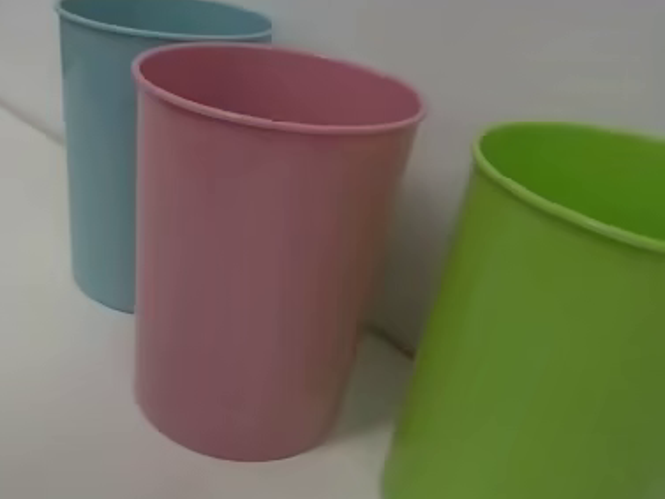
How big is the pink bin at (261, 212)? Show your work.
Actual size ≈ 26.5 cm
Opposite edges: (277, 48), (277, 457)
Size in pixels = 457 - 48 = 409 px
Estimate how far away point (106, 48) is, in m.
0.463
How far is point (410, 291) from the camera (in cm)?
55.7
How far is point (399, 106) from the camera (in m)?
0.408
